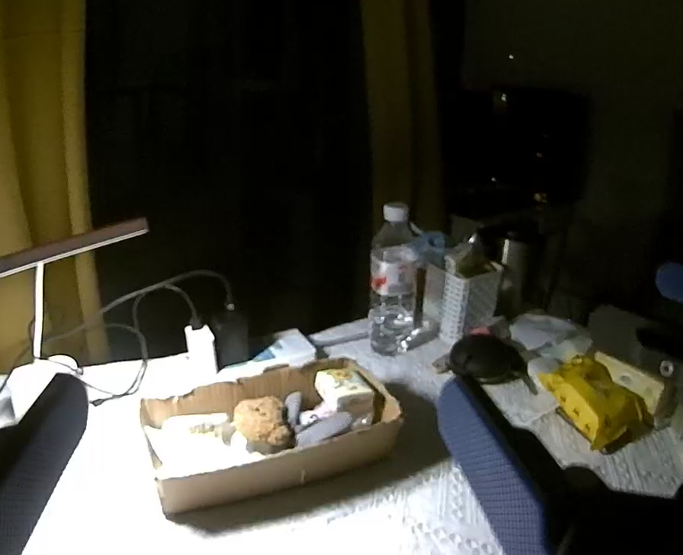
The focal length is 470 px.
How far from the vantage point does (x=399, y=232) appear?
2.102ft

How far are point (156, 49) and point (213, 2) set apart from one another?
6.30 inches

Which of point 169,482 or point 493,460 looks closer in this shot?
point 493,460

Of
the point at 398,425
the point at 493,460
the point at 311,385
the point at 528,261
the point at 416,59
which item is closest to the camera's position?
the point at 493,460

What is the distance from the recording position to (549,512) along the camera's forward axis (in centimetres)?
7.1

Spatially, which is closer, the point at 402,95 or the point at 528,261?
the point at 528,261

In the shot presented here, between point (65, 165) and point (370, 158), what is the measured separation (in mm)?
778

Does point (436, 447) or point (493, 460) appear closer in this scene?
point (493, 460)

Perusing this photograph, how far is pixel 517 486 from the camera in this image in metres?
0.081

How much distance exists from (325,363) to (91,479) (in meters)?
0.306

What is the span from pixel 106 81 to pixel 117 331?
0.459 meters

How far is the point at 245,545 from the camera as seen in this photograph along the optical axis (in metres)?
0.379

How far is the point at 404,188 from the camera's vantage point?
1.225m

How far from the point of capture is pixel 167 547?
36.2 centimetres

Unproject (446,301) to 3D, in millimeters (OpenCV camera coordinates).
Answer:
(166, 38, 726)

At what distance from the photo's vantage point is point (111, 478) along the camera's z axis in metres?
0.426

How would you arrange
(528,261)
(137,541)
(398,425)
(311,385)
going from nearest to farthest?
1. (137,541)
2. (398,425)
3. (311,385)
4. (528,261)

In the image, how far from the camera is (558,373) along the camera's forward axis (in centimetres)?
57.0

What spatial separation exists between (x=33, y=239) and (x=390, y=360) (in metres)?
0.562

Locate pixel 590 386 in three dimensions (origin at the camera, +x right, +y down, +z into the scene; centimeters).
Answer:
(32.4, 14.1, 53.0)

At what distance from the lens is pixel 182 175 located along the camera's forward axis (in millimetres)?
863

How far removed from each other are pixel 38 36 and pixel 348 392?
607 mm

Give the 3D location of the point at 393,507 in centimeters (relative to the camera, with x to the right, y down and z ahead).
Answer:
(6.1, 23.4, 43.7)
